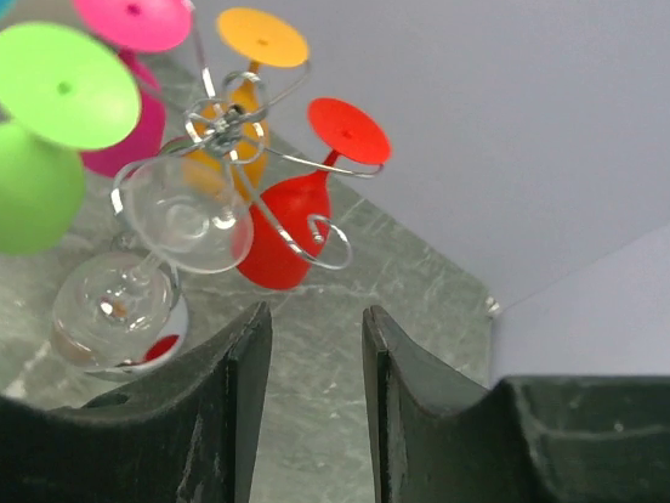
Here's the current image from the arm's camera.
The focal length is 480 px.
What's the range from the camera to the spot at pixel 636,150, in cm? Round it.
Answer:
70 cm
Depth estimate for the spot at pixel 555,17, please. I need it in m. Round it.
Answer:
0.61 m
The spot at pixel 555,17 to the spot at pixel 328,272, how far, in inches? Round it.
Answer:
18 in
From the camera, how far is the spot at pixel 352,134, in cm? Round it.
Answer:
38 cm
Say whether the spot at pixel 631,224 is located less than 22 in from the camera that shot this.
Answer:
no
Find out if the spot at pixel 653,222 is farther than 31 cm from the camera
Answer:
yes
